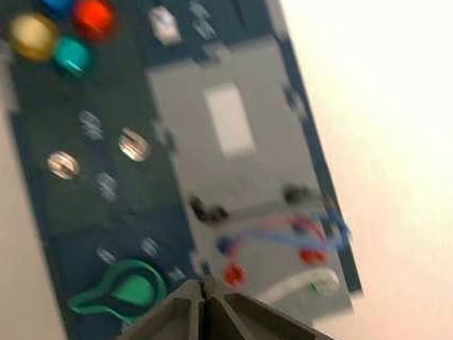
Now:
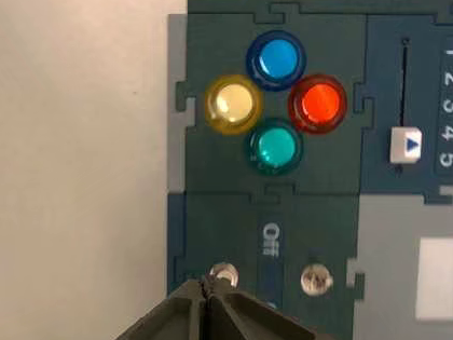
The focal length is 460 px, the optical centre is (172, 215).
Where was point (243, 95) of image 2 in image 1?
[39, 26]
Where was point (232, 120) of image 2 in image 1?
[37, 46]
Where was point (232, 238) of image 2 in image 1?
[62, 132]
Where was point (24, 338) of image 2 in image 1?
out of view
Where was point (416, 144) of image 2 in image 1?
[172, 22]
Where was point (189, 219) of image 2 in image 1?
[26, 128]
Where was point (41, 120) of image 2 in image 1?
out of view
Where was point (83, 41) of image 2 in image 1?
out of view
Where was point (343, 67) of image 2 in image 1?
out of view
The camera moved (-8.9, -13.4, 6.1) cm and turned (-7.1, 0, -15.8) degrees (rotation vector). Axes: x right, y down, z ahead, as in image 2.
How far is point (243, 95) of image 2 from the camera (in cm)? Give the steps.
In image 1: (39, 26)
Lens distortion: small
With the camera's turn undone = (39, 26) rotated by (7.1, 0, 15.8) degrees = (99, -76)
Shift in y = -76 - 95 = -171 px
Pixels from centre = -76 - 215 = -291 px
Depth = (focal length * move down - pixels from centre * move ahead) / shift = (460 * (-13.4) - (-291) * 6.1) / (-171) = (-6164 - (-1775.1)) / (-171) = -4388.9 / (-171) = 25.7 cm
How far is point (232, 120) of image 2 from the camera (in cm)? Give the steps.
In image 1: (37, 46)
Lens distortion: small
With the camera's turn undone = (37, 46) rotated by (7.1, 0, 15.8) degrees = (91, -55)
Shift in y = -55 - 120 = -175 px
Pixels from centre = -55 - 215 = -270 px
Depth = (focal length * move down - pixels from centre * move ahead) / shift = (460 * (-13.4) - (-270) * 6.1) / (-175) = (-6164 - (-1647)) / (-175) = -4517 / (-175) = 25.8 cm
